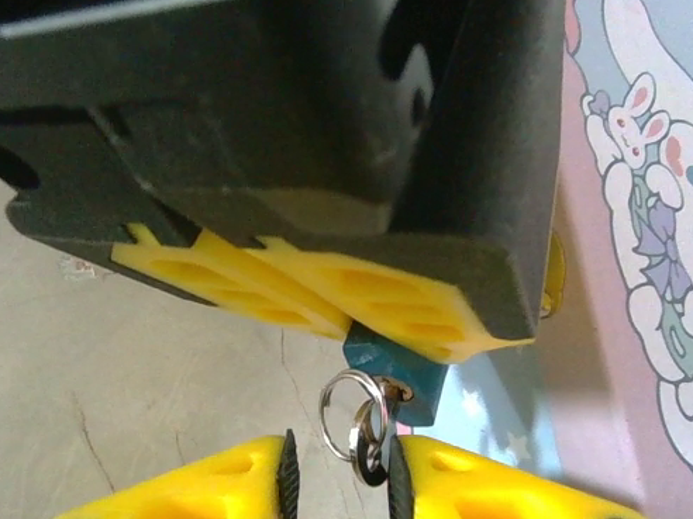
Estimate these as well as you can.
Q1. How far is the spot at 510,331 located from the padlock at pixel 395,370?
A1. 36mm.

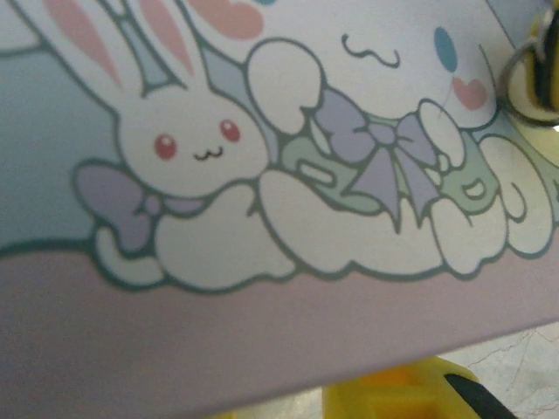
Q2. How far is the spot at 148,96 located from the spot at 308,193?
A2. 18mm.

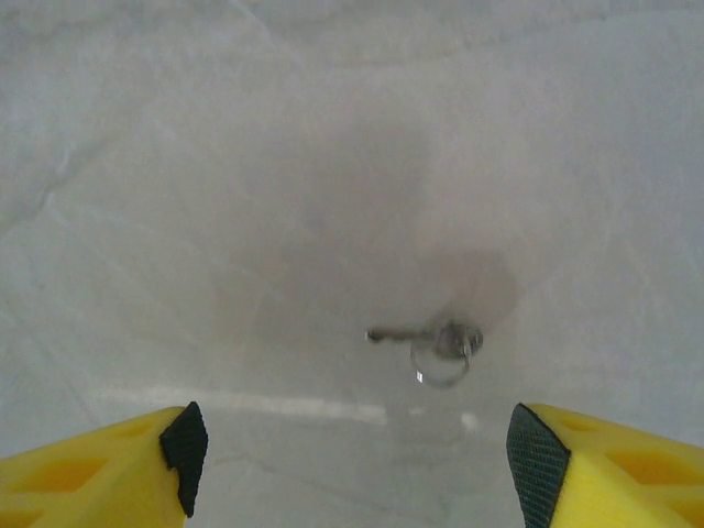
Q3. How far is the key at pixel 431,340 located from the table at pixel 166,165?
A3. 83mm.

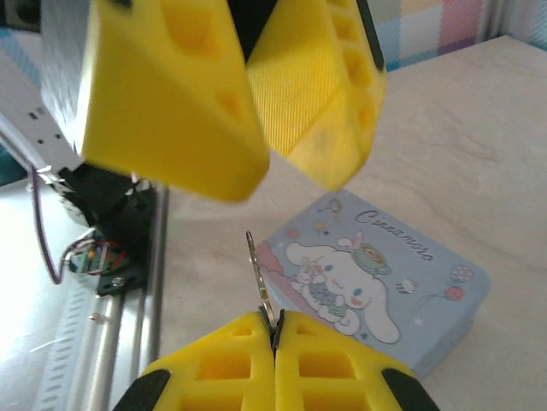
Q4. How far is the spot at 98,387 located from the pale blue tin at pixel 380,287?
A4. 309mm.

